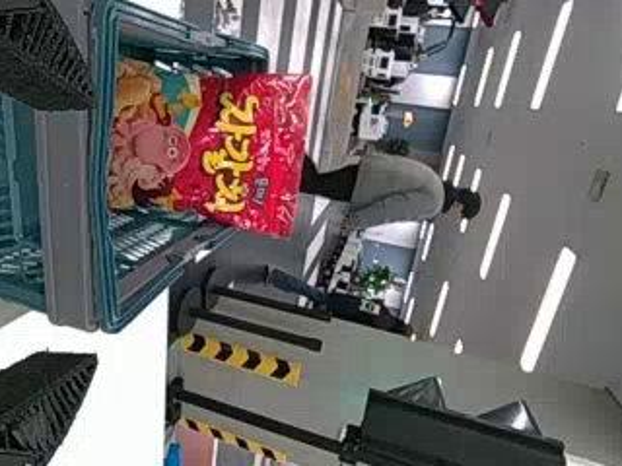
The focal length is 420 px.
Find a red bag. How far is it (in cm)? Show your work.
Location: (210, 131)
Edge pixels: (202, 214), (214, 78)
Size in the image = sqrt((214 - 202)^2 + (214 - 78)^2) = 137 px
Real size ≈ 14.4 cm
Depth = focal length * real size / size in the image = 420 * 14.4 / 137 = 44.1 cm
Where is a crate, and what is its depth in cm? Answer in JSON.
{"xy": [22, 237], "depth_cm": 27.1}
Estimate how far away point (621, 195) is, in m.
3.046
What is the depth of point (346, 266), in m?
10.893
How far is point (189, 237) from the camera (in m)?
0.424
